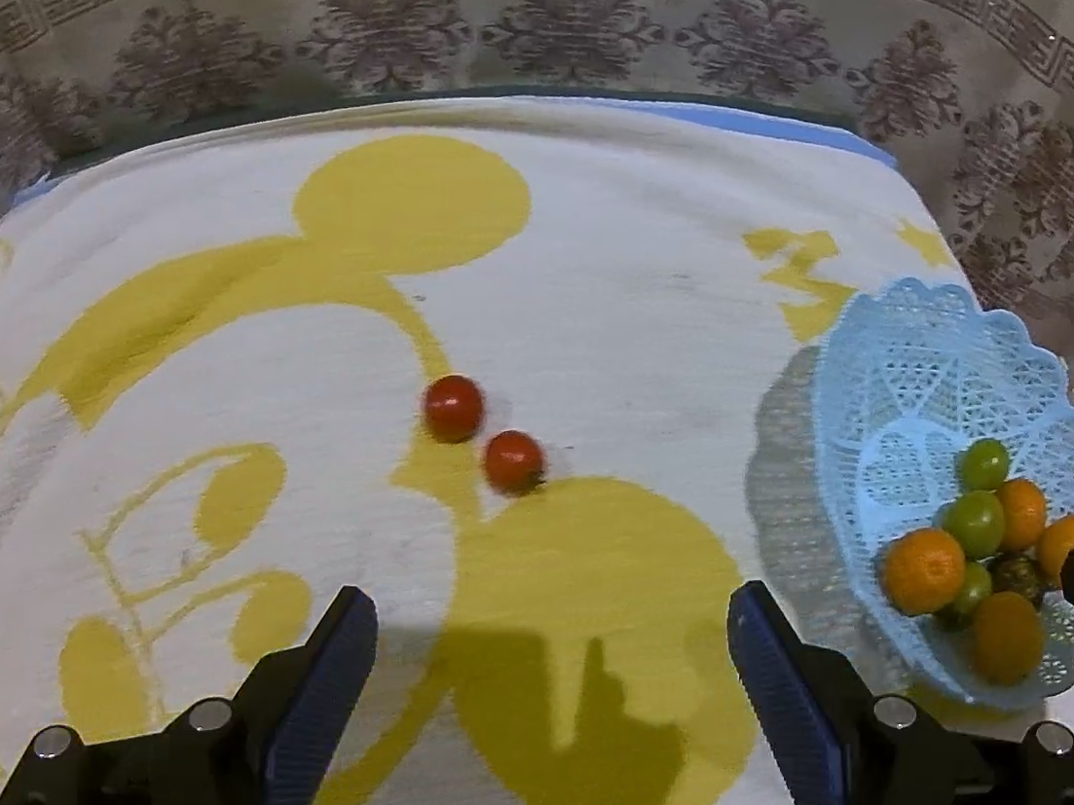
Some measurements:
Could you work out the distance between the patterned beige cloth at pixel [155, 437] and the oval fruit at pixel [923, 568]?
About 37.2 centimeters.

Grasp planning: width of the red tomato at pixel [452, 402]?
About 2.7 centimeters.

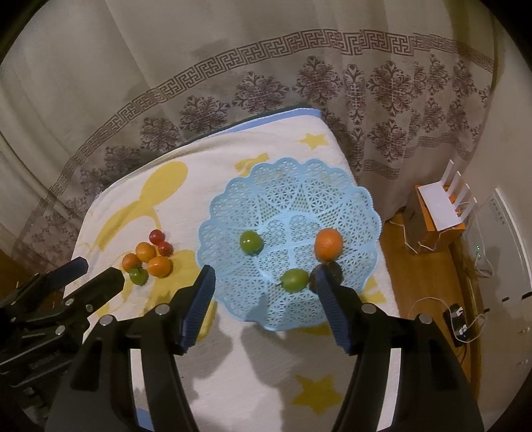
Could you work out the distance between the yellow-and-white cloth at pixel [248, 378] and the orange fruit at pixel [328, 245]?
About 19.0 centimeters.

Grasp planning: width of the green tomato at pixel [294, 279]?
About 3.2 centimeters.

